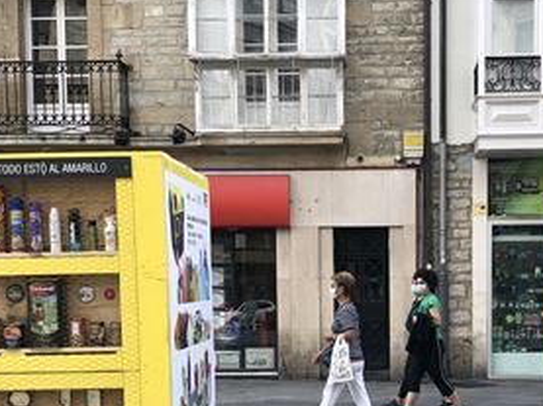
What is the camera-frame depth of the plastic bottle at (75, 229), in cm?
519.5
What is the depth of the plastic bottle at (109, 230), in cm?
509.0
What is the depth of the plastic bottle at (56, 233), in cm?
515.2
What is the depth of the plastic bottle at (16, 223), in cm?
517.6
